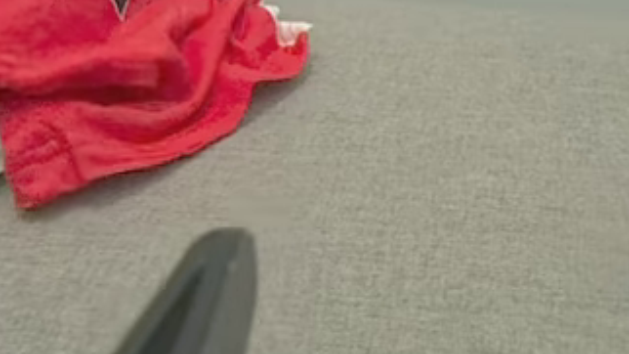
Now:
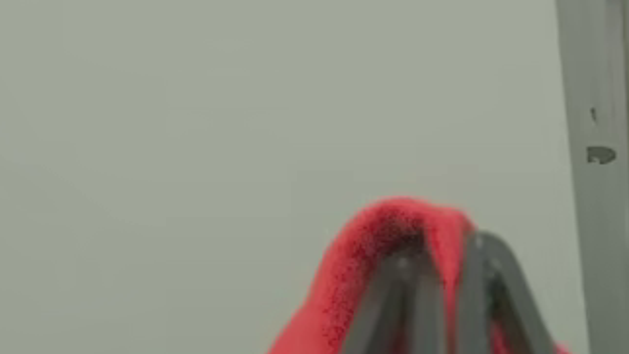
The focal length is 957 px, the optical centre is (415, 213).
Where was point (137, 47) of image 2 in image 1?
out of view
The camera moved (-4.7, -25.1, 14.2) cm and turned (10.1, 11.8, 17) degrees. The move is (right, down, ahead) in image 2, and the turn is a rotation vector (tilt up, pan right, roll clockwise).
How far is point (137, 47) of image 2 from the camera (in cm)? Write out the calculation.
In image 1: out of view, so can't triangulate
Depth ≈ 49.4 cm
